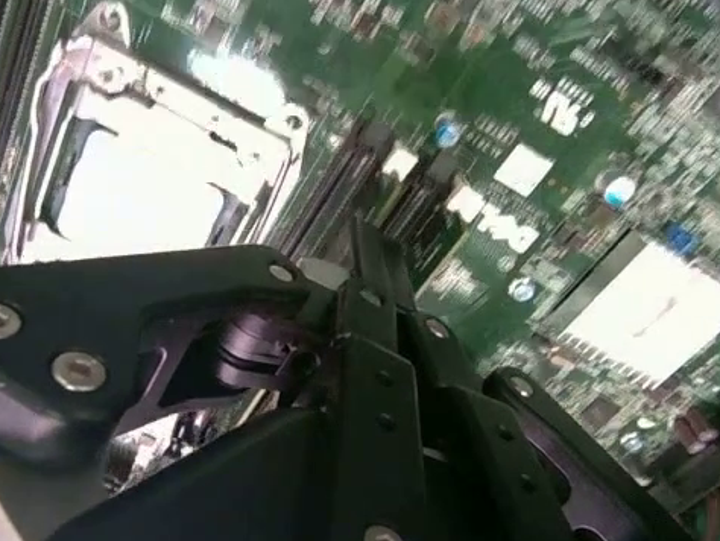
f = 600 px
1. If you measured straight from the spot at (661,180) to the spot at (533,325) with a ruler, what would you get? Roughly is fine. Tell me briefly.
The spot at (661,180) and the spot at (533,325) sit about 0.06m from each other.
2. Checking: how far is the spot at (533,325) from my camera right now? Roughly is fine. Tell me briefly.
Relative to the camera, the spot at (533,325) sits at a depth of 0.21m.
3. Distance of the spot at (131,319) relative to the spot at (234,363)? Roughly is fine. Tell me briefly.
From the spot at (234,363) to the spot at (131,319) it is 0.03m.
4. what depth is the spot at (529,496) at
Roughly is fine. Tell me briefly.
The estimated depth of the spot at (529,496) from the camera is 0.08m.
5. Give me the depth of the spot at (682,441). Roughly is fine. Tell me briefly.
The spot at (682,441) appears at a camera distance of 0.23m.
